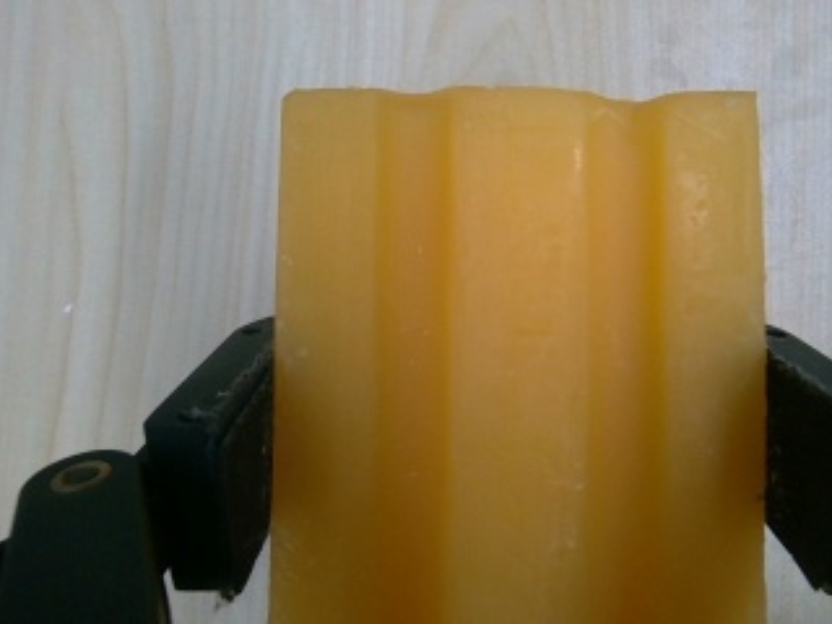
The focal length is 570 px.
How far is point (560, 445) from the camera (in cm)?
7.1
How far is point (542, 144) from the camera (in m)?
0.073
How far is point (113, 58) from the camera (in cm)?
17.7
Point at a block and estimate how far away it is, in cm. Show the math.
Pixel: (516, 284)
Edge pixels: (276, 356), (765, 356)
Size in the image = 765 - 276 = 489 px
Actual size ≈ 6.5 cm
Depth = focal length * actual size / size in the image = 570 * 6.5 / 489 = 7.6 cm
